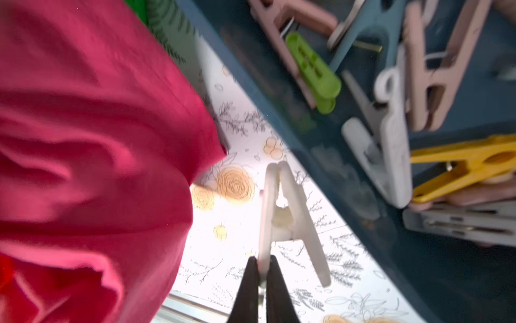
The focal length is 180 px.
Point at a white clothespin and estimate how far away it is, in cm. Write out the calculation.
Pixel: (391, 162)
Endpoints: (346, 141), (407, 136)
Size in pixels = sqrt((407 - 346)^2 + (141 - 136)^2) = 61 px
Actual size: about 3.4 cm
Depth = focal length * actual size / size in pixels = 180 * 3.4 / 61 = 10.0 cm
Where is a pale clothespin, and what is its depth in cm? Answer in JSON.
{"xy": [429, 110], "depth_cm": 9.6}
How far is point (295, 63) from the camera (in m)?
0.108
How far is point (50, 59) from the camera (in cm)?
7.4
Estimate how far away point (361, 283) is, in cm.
15.2
